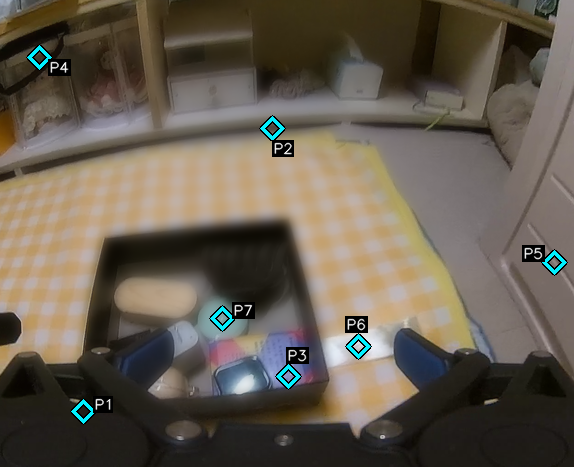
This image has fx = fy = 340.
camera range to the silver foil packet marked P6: 0.32 m
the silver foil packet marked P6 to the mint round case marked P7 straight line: 0.14 m
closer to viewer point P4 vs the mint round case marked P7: The mint round case marked P7
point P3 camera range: 0.28 m
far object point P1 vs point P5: Point P5
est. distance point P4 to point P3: 0.74 m
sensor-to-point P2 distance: 0.65 m
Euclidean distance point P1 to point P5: 0.43 m
